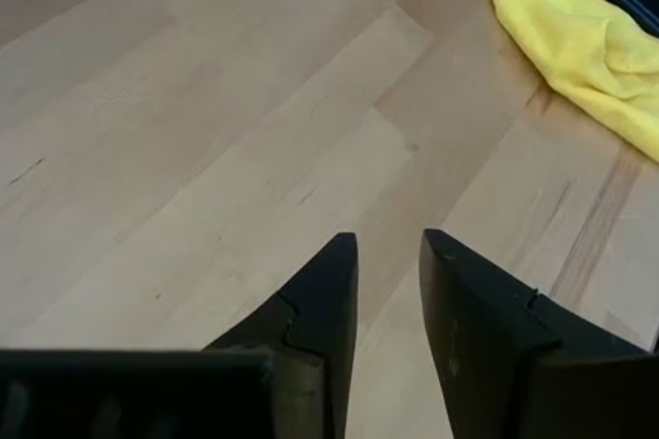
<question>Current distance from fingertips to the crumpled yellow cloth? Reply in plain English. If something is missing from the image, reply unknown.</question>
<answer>The distance separating the crumpled yellow cloth from the fingertips is 0.415 meters.</answer>
